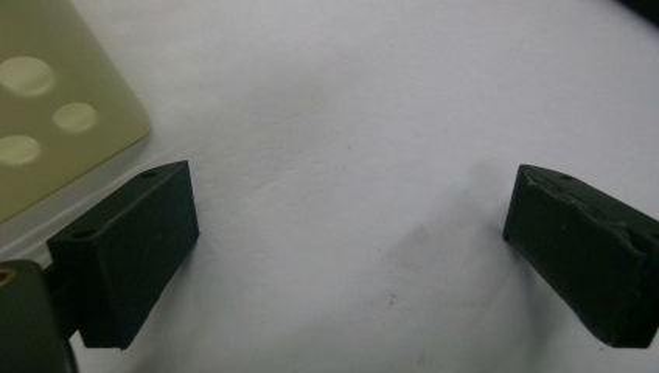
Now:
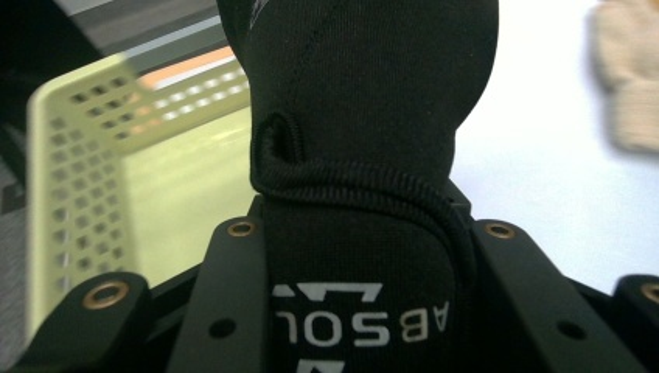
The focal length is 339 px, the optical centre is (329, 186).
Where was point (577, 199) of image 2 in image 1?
out of view
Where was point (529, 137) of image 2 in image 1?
out of view
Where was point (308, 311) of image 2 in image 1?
moved
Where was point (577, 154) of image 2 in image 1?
out of view
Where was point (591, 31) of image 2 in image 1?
out of view
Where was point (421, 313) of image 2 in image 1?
out of view
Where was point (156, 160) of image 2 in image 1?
out of view
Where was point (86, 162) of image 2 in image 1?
out of view
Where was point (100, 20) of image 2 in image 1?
out of view
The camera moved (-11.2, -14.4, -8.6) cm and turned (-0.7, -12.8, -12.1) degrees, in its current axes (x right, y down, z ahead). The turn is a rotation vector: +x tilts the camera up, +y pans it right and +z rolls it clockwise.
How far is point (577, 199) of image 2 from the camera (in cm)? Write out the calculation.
Match in image 1: out of view, so can't triangulate
Depth by eye ~ 24.5 cm
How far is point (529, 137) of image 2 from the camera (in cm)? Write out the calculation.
Match in image 1: out of view, so can't triangulate
Depth by eye ~ 26.9 cm
